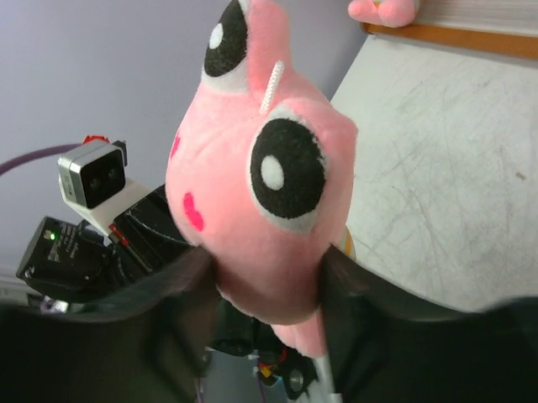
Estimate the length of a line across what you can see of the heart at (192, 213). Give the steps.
Real size: about 1.5 cm
Edges: (185, 196), (200, 231)
Size in pixels = sqrt((200 - 185)^2 + (231 - 196)^2) = 38 px
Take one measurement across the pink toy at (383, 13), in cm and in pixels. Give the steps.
Real size: about 9.1 cm
Edges: (350, 13), (416, 13)
Size in pixels = 416 - 350 = 66 px
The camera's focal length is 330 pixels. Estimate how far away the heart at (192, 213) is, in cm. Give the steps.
Depth = focal length * real size / size in pixels = 330 * 1.5 / 38 = 13.0 cm
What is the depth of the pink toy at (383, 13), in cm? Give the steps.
Depth = focal length * real size / size in pixels = 330 * 9.1 / 66 = 45.5 cm
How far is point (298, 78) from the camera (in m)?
0.124
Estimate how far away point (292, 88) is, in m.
0.119
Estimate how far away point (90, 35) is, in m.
0.503
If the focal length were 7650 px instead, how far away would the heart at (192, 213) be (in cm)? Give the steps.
Depth = focal length * real size / size in pixels = 7650 * 1.5 / 38 = 302.0 cm
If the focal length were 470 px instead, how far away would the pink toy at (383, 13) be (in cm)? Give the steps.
Depth = focal length * real size / size in pixels = 470 * 9.1 / 66 = 64.8 cm
